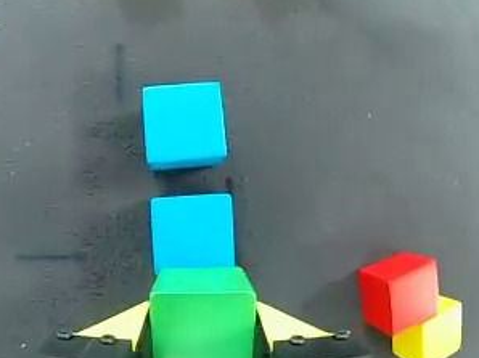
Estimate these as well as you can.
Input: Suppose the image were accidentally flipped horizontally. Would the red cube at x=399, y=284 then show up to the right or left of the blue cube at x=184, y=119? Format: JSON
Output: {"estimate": "left"}
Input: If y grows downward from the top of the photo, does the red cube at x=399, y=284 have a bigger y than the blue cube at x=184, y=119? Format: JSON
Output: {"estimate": "yes"}
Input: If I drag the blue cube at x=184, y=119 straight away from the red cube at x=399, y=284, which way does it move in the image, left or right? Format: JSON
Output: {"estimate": "left"}
